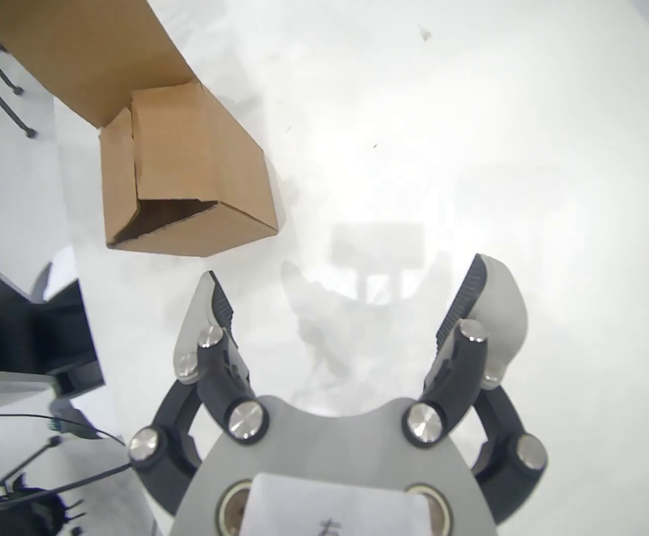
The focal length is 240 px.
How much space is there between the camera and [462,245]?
0.17 metres

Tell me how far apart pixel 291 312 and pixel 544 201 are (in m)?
0.20

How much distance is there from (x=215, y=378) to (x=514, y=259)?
188 mm

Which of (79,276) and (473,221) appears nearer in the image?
(473,221)

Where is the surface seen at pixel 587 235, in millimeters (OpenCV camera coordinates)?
(172, -13, 158)

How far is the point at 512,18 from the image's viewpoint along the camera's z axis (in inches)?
7.03

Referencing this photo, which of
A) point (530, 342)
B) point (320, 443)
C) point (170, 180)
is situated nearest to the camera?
point (320, 443)

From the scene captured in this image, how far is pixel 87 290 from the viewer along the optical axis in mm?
231

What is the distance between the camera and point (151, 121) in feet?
0.41

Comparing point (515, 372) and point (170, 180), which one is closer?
point (170, 180)

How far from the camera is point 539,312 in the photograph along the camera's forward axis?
0.16 m

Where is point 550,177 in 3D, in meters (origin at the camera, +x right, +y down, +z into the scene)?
(0.152, -0.054, 0.165)

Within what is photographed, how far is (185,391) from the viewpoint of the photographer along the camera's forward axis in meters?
0.07

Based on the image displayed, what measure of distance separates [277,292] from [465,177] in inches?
6.48

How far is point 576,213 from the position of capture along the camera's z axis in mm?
160

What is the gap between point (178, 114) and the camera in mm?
128

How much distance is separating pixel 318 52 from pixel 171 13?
0.655ft

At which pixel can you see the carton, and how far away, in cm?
[192,178], 12.3 cm
